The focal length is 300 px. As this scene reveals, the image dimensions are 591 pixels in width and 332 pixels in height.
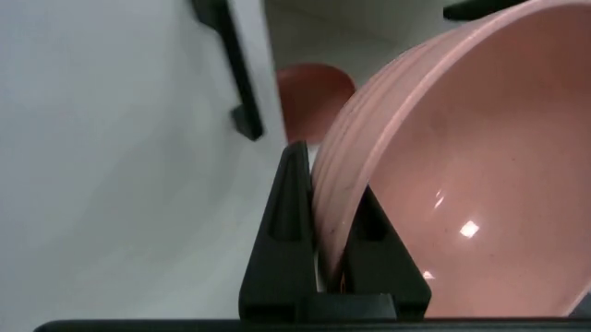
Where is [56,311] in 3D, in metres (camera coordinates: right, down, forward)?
(-0.136, 0.081, 0.172)

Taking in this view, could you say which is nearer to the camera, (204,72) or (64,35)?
(64,35)

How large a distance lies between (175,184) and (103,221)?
0.044 meters

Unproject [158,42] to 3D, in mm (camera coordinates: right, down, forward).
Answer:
(-62, -59, 138)

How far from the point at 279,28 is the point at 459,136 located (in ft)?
1.889

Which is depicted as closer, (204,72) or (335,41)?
(204,72)

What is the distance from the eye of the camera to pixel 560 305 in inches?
5.98

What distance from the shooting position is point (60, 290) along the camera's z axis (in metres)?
0.167

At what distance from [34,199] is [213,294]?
0.664 ft

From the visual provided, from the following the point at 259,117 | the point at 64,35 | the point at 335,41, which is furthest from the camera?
the point at 335,41

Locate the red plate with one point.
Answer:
[312, 92]

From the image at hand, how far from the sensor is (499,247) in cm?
17.1

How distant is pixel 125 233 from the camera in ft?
0.592

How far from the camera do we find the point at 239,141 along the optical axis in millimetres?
215

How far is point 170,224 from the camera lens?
0.205 meters

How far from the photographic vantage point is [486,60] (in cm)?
12.6

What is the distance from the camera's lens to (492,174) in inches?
6.61

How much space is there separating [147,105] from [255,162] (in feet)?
0.344
